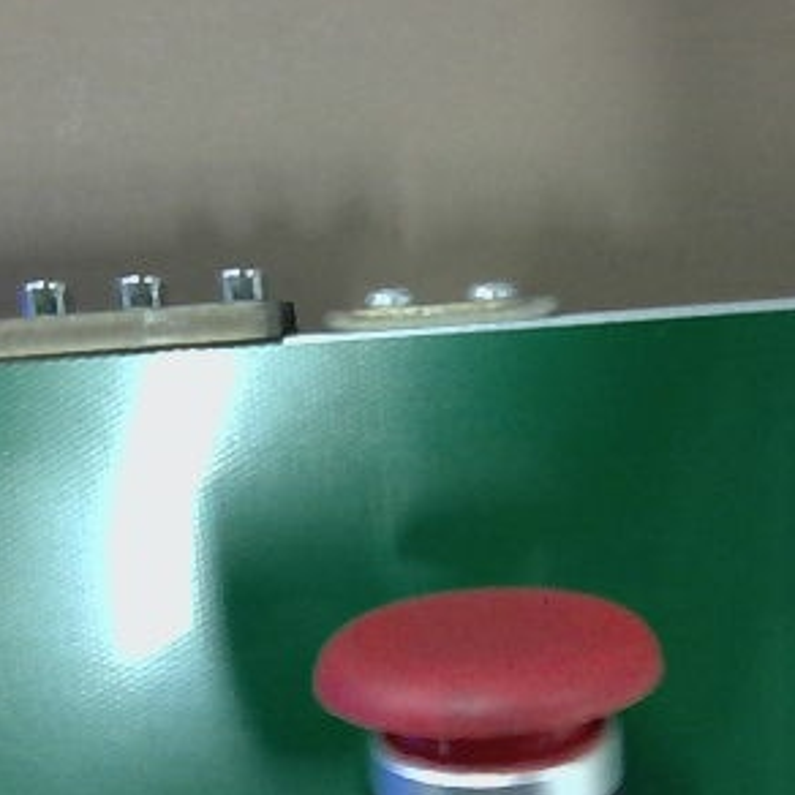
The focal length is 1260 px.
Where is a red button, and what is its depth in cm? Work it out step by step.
Position in the image: (491, 662)
Endpoints: (318, 692), (658, 654)
Size in pixels = sqrt((658 - 318)**2 + (692 - 654)**2) = 342 px
Real size ~ 4.3 cm
Distance from the camera = focal length * real size / size in pixels = 1260 * 4.3 / 342 = 15.8 cm
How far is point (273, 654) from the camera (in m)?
0.180
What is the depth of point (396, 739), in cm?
15.5
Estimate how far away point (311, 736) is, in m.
0.182
